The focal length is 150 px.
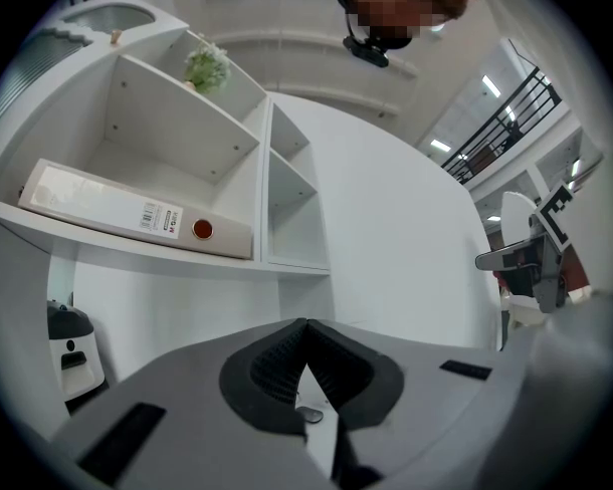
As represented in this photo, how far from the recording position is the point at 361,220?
805mm

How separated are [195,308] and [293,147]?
907mm

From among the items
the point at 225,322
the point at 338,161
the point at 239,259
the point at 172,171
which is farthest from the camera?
the point at 338,161

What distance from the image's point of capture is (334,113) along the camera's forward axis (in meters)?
1.208

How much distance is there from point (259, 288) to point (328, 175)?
0.745m

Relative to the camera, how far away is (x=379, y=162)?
3.334 feet

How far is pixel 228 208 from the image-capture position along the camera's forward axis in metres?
0.352

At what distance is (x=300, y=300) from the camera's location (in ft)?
1.757

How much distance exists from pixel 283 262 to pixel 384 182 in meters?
0.980

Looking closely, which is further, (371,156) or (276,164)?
(371,156)

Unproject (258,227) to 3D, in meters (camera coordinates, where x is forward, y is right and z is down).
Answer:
(0.279, -0.091, -0.034)

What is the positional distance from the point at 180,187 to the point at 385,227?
94.7cm

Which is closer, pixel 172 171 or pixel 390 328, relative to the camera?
pixel 172 171

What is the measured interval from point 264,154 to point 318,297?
462 millimetres

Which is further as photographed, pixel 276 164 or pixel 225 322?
pixel 225 322

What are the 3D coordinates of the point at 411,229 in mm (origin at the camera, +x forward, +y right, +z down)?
(853, 667, -99)

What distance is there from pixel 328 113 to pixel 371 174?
2.759ft

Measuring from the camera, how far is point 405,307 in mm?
692

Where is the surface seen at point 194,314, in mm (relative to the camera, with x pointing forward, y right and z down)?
(571, -520, 326)

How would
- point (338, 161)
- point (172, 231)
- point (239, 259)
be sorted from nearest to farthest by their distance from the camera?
point (172, 231)
point (239, 259)
point (338, 161)

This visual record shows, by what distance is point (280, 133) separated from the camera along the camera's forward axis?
58.0cm

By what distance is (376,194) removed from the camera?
0.885 meters

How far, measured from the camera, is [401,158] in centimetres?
112.8
